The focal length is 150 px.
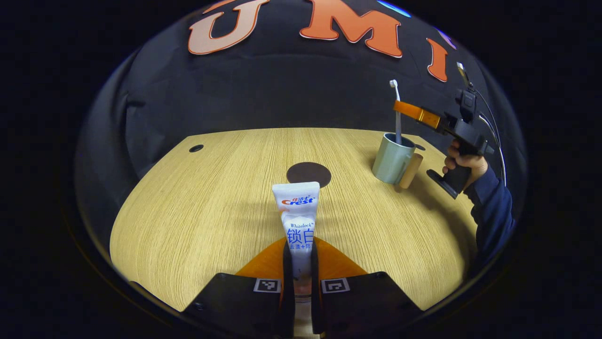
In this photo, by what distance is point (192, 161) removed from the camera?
0.366m

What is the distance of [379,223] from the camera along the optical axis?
0.763 ft

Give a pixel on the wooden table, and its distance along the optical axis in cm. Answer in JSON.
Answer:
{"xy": [198, 221], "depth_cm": 21.9}

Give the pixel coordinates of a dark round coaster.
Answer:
(308, 173)

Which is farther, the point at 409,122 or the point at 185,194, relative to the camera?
the point at 409,122

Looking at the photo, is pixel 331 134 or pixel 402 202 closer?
pixel 402 202

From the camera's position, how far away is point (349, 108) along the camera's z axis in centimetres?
48.4

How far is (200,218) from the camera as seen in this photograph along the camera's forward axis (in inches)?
8.84

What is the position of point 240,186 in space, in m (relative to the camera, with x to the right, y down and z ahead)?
(-0.127, 0.031, 0.296)

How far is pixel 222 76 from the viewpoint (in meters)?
0.341

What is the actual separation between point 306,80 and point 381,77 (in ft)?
0.894

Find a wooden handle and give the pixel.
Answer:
[410, 172]

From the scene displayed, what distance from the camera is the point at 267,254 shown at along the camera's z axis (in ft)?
0.321

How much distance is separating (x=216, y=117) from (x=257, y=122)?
0.161 m

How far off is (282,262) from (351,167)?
320 millimetres

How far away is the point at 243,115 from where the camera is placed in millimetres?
471

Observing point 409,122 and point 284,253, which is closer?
point 284,253

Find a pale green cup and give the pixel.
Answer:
(392, 164)

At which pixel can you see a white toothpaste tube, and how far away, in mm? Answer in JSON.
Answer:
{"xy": [299, 221], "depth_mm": 111}

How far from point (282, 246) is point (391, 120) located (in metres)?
0.637

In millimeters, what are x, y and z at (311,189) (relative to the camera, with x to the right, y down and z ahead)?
(8, 14, 113)

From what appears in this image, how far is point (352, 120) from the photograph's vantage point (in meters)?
0.526

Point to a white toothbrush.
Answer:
[398, 126]
